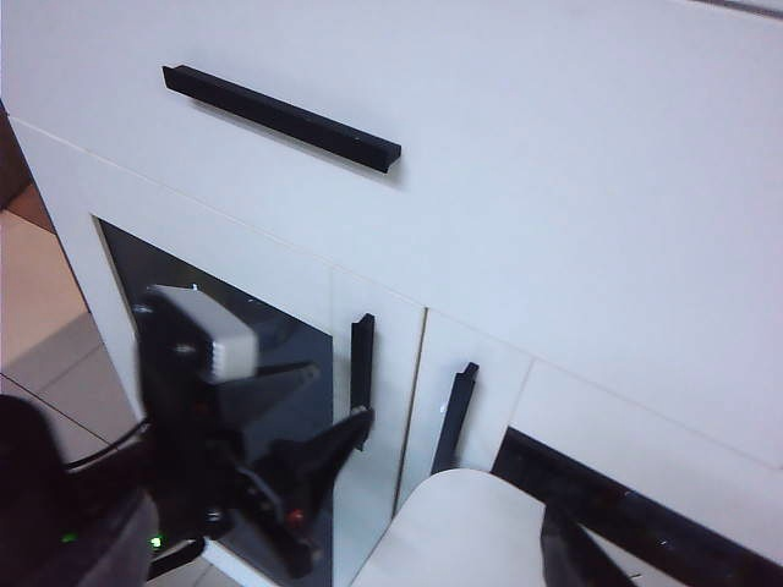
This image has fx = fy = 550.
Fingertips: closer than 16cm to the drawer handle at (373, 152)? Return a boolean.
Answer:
false
